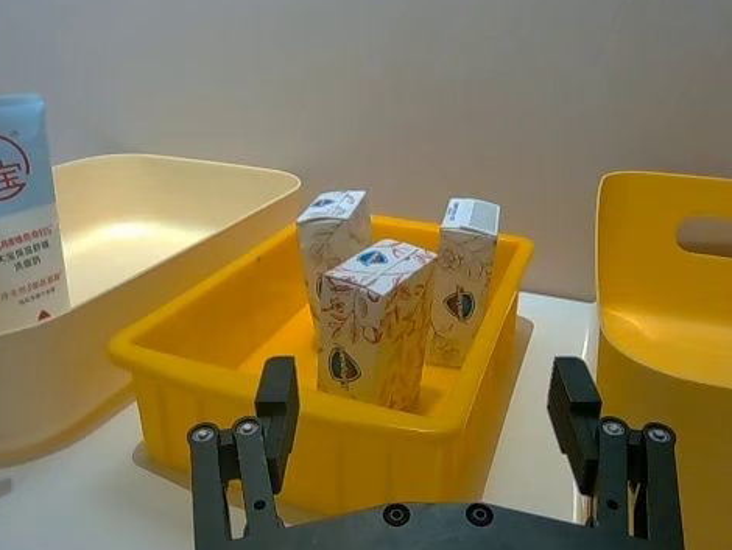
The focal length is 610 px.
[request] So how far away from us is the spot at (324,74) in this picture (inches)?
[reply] 20.7
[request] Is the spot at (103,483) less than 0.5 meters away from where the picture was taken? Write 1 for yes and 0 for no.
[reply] 1
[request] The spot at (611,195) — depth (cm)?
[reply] 44.2
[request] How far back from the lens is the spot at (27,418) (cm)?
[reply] 32.5
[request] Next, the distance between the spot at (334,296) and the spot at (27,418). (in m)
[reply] 0.174
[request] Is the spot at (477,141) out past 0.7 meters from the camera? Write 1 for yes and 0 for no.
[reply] 0
